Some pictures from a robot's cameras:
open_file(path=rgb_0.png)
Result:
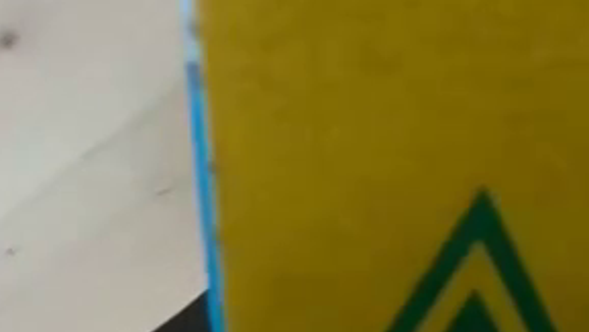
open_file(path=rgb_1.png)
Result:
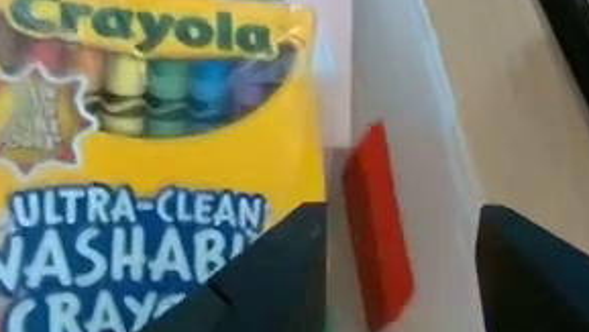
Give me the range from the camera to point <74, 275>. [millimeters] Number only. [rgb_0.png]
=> 171
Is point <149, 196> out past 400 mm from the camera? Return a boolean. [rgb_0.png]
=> False
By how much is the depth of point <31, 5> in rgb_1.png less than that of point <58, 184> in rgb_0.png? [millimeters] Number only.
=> 37
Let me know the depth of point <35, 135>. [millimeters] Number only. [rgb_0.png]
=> 163
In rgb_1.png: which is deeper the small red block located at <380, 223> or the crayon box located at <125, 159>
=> small red block
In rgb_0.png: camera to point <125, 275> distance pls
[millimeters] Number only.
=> 170
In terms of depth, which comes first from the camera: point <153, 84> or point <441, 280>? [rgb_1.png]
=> point <153, 84>
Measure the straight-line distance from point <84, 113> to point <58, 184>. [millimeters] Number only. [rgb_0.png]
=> 19
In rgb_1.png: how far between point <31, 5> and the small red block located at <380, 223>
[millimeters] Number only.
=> 88
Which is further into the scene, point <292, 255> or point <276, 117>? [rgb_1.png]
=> point <276, 117>
